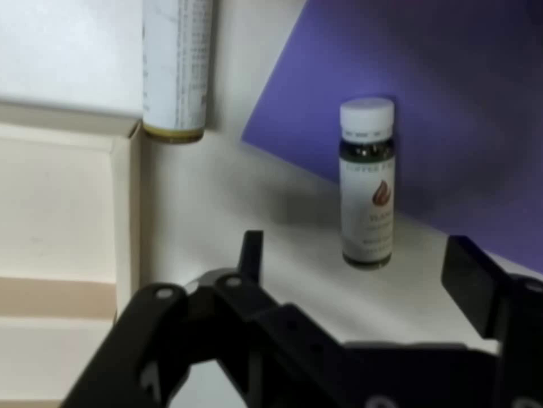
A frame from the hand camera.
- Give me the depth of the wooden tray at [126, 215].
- I'd say 7.0 inches.
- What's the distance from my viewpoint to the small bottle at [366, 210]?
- 7.5 inches, roughly.
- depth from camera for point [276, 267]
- About 8.8 inches from the camera.
